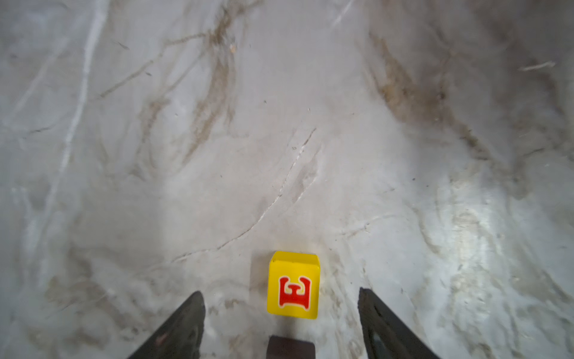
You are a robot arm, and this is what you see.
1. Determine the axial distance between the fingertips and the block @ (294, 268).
1.9 cm
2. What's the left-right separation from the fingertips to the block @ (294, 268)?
0.6 cm to the right
